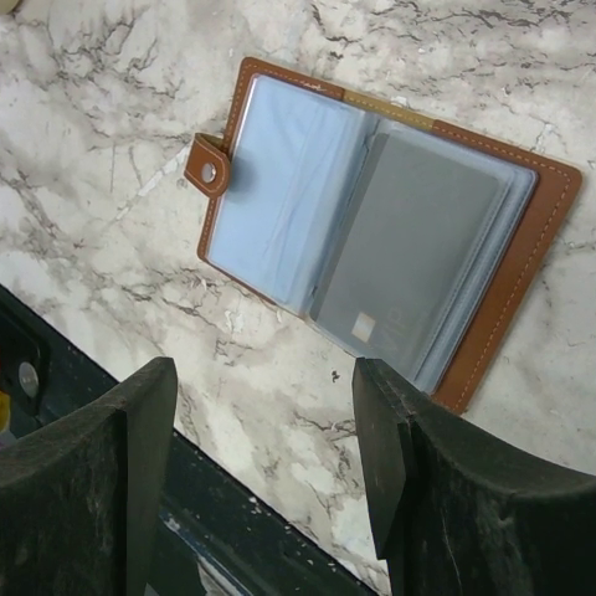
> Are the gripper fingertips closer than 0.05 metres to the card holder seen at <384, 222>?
Nope.
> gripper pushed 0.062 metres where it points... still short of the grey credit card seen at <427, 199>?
Yep.
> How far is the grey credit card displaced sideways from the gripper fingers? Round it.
About 0.06 metres right, I think.
